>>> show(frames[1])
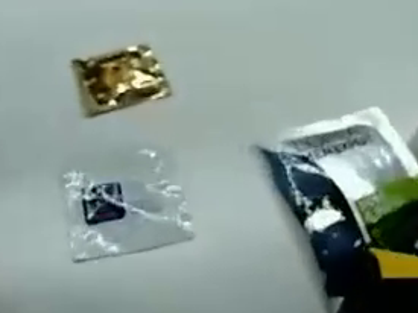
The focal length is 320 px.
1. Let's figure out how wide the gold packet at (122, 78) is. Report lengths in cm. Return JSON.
{"result_cm": 6.4}
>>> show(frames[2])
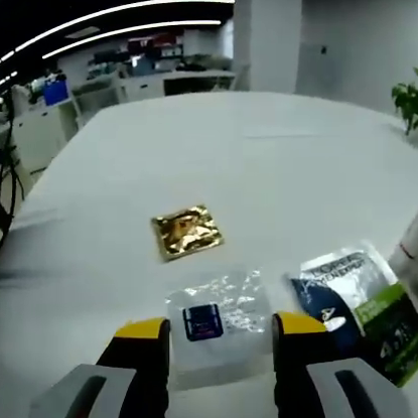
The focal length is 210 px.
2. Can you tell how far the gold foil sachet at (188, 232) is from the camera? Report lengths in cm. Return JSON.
{"result_cm": 22.3}
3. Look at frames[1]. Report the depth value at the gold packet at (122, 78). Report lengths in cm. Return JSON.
{"result_cm": 23.7}
